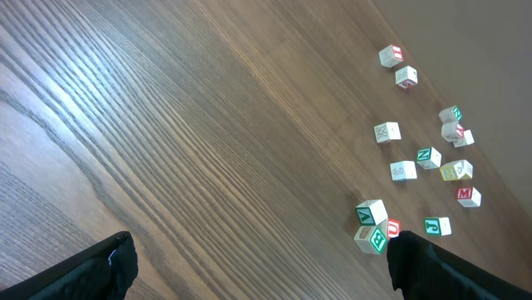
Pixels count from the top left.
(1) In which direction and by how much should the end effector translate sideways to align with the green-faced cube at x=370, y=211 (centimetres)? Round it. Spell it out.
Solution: Fifteen centimetres to the right
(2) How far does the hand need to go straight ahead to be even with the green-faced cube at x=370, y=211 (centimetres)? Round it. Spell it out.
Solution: Twenty-four centimetres
